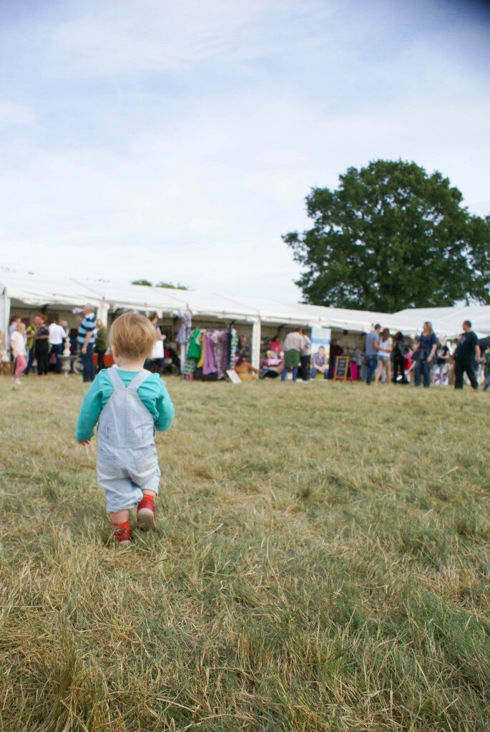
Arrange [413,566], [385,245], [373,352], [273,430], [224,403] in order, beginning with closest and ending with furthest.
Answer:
1. [413,566]
2. [273,430]
3. [224,403]
4. [373,352]
5. [385,245]

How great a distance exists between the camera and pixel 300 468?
464 cm

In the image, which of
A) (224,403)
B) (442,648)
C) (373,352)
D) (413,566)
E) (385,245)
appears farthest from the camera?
(385,245)

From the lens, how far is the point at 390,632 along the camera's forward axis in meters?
1.99

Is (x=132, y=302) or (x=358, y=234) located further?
(x=358, y=234)

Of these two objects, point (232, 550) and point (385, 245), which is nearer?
point (232, 550)

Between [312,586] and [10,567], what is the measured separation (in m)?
1.34

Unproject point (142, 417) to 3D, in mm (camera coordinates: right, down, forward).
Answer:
(-563, 281, 2930)

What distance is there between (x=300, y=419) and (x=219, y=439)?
80.3 inches

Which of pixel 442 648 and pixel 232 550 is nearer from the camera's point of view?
pixel 442 648

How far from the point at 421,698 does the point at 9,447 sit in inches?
170

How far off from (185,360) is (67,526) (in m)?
14.1

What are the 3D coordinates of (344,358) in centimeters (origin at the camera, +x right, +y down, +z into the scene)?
(384, -29, 2058)

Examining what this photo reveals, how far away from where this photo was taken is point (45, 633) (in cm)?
189

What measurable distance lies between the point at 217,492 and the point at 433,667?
2222mm

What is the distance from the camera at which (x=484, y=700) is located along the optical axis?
5.27ft

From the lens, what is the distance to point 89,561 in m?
2.47

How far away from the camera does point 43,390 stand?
1040cm

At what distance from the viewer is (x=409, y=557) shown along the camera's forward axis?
8.88 ft

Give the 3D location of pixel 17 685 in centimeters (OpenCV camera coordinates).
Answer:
(-70, 98, 163)

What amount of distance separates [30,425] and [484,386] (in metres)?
12.3

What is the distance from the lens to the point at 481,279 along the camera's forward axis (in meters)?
39.2

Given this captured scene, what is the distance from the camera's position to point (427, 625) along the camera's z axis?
6.53 ft
